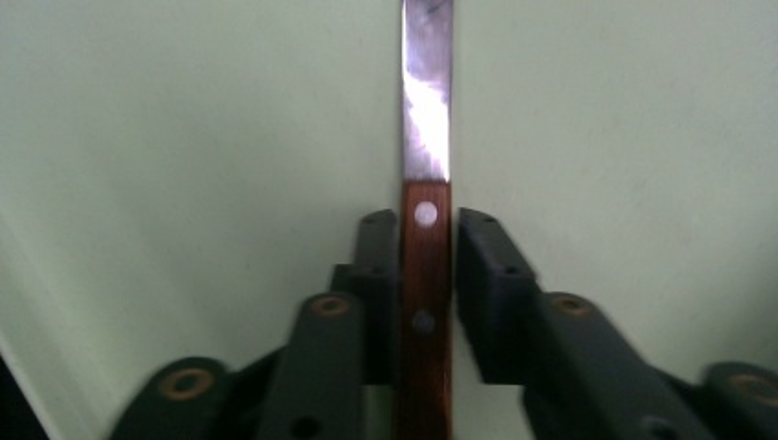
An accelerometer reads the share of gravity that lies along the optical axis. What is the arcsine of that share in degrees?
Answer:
84°
